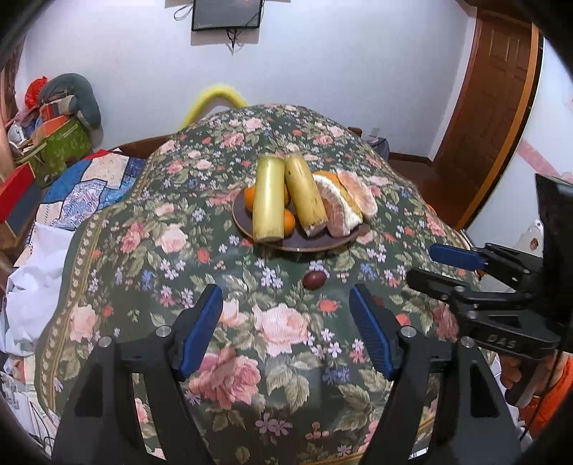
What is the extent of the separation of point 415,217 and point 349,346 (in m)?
0.292

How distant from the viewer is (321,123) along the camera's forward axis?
25.10 inches

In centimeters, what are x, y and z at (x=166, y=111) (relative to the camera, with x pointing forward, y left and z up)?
(113.8, 79.5, 79.0)

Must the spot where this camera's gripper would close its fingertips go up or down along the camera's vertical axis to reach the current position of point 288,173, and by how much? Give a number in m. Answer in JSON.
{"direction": "up", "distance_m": 0.110}

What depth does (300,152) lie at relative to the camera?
545 mm

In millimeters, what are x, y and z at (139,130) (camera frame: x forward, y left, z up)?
(1156, 1020, 695)

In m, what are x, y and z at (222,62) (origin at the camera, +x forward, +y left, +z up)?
(1.022, 0.400, 1.036)

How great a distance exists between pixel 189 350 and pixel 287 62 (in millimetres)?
1543

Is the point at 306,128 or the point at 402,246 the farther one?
the point at 306,128

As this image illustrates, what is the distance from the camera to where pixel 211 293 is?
3.96 inches

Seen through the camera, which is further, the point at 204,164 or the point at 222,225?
the point at 204,164

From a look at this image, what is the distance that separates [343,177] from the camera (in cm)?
32.6

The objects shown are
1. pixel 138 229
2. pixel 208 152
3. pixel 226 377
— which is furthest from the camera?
pixel 208 152

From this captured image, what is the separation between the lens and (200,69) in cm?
101.0

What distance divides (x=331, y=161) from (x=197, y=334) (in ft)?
1.600

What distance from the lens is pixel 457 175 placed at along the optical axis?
5.306 ft

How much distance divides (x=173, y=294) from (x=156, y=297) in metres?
0.020

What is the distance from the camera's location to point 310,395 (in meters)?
0.150

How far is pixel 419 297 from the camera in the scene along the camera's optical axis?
0.232m

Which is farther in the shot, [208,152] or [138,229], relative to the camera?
[208,152]

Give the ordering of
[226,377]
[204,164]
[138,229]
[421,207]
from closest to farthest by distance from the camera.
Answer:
1. [226,377]
2. [138,229]
3. [421,207]
4. [204,164]

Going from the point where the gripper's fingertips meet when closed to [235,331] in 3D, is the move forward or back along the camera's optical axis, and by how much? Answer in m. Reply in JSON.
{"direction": "forward", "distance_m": 0.063}

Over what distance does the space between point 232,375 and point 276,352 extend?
1.83 inches

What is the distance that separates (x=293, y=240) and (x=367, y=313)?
0.667ft

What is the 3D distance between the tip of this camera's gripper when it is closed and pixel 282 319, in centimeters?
9.7

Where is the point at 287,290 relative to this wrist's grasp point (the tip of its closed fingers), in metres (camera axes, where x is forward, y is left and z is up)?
(0.107, 0.000, -0.032)

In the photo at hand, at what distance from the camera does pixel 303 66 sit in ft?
3.798
